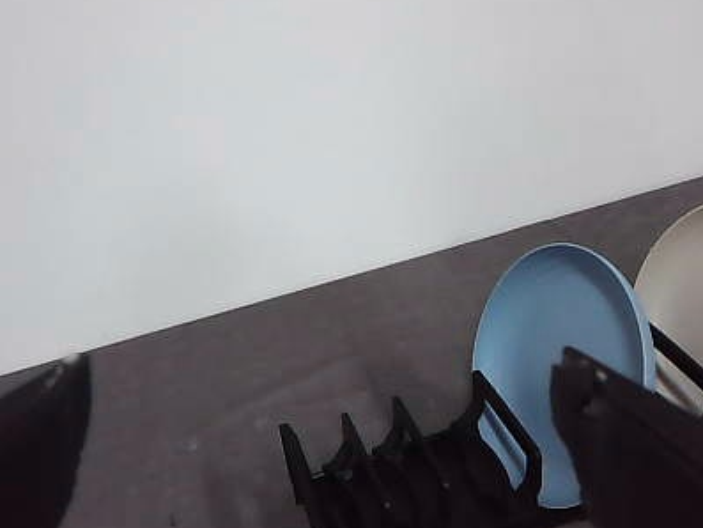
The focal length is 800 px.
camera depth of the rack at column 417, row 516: 64 cm
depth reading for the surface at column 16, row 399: 11 cm
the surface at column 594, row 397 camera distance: 12 cm
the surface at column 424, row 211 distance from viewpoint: 96 cm
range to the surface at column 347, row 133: 88 cm
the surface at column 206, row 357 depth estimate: 87 cm
